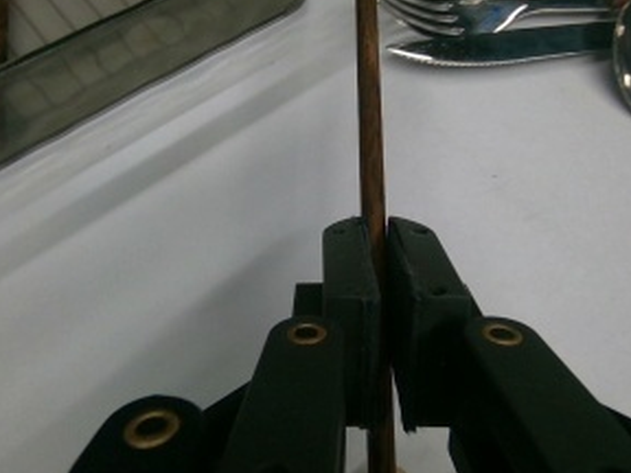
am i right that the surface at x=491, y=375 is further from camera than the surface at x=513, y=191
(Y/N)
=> N
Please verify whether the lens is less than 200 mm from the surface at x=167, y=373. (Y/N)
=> Y
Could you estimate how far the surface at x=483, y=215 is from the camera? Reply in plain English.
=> Seen from the camera, the surface at x=483, y=215 lies at a depth of 154 mm.
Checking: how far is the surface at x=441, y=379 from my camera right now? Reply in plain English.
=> The surface at x=441, y=379 lies at roughly 76 mm from the camera.
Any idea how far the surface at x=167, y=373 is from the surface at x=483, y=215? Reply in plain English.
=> The straight-line distance between the surface at x=167, y=373 and the surface at x=483, y=215 is 107 mm.
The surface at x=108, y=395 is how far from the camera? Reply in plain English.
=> From where the picture was taken, the surface at x=108, y=395 is about 127 mm away.
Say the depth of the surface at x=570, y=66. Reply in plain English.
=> The range from the camera to the surface at x=570, y=66 is 181 mm.
